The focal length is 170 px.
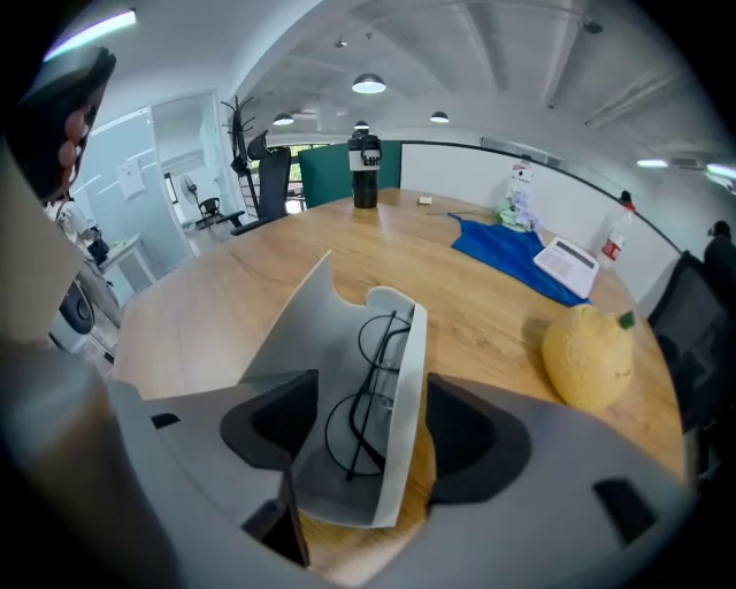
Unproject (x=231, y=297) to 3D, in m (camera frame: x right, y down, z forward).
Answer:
(-0.178, 0.008, 0.190)

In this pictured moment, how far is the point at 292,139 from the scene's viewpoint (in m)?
3.743

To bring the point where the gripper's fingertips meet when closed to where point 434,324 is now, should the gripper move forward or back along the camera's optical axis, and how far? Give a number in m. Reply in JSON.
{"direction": "forward", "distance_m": 0.053}

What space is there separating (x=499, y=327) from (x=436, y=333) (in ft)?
0.236

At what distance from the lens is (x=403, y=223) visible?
365 mm

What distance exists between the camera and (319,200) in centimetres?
100.4

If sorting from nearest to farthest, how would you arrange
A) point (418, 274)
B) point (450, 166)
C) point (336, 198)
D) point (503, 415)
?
point (503, 415), point (418, 274), point (450, 166), point (336, 198)

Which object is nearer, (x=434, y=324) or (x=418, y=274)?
(x=434, y=324)

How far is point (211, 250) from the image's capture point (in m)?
0.301

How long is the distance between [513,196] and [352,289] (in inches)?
18.87

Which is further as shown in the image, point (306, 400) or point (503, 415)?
point (306, 400)

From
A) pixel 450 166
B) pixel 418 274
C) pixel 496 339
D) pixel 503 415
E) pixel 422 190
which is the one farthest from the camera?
pixel 422 190

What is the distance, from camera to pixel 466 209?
1.554ft

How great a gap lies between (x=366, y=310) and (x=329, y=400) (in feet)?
0.282

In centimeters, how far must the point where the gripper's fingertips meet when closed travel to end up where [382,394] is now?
2.4

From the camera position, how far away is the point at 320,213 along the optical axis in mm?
436

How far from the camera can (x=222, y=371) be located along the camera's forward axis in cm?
11.9

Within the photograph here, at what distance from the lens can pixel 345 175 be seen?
2.708ft

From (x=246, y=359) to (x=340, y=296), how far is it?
11.4 cm

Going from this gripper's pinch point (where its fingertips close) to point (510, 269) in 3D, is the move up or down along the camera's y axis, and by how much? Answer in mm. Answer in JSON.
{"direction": "up", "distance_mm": 87}

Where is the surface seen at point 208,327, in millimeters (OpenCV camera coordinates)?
(-182, 41, 153)

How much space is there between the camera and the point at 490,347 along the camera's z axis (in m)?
0.136

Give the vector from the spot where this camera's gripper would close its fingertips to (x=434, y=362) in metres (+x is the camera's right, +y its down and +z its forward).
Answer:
(0.060, 0.005, 0.024)

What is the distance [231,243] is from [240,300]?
0.757ft

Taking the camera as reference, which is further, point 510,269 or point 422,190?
point 422,190

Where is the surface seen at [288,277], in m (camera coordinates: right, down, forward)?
(-0.108, -0.018, 0.219)

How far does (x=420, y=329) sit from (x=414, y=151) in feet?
2.534
